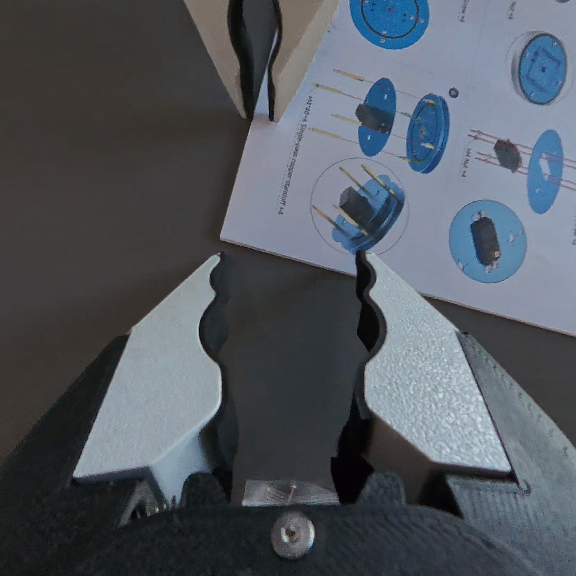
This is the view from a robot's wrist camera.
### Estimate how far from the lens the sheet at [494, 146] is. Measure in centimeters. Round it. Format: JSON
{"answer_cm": 17}

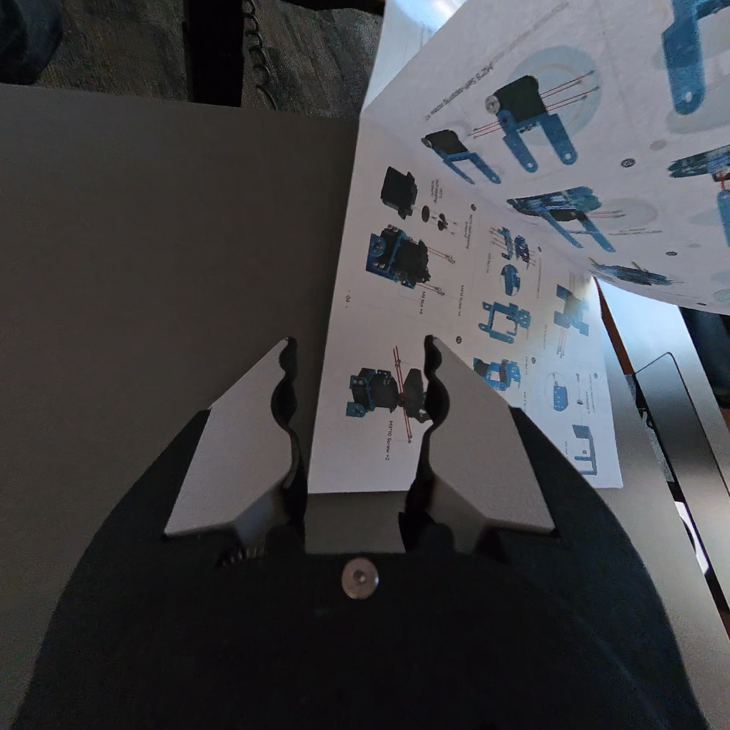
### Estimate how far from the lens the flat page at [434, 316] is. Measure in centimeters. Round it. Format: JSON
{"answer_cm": 22}

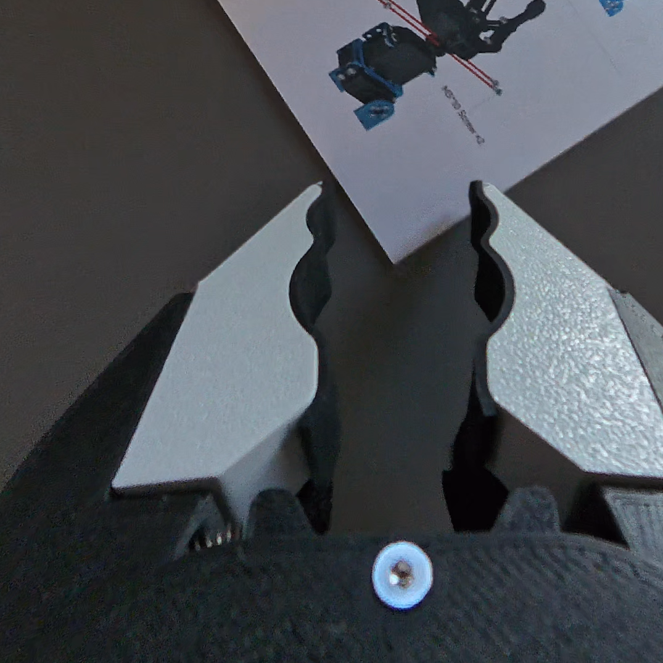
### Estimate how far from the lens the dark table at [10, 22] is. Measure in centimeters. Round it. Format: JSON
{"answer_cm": 15}

